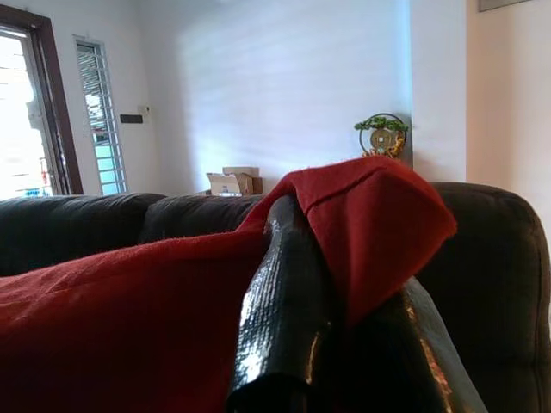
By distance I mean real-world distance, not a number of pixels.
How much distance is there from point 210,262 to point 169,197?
2.262 feet

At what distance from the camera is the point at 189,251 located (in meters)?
0.094

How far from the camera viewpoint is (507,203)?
15.46 inches

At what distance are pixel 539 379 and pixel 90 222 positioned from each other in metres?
0.834

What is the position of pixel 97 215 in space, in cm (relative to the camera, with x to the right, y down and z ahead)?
(-40.6, 3.0, 78.4)

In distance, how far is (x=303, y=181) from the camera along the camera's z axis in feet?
0.270

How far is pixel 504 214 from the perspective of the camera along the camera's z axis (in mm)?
387

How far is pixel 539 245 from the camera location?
379 millimetres

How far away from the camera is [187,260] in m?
0.093

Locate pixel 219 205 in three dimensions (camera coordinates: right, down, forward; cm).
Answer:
(-10.3, 0.5, 62.8)

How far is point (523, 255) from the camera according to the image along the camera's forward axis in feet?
1.236

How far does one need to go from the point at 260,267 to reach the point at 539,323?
449 mm

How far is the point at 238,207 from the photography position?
0.594 metres

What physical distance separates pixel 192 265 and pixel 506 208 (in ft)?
1.350

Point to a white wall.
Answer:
(284, 86)

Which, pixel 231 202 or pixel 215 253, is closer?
pixel 215 253
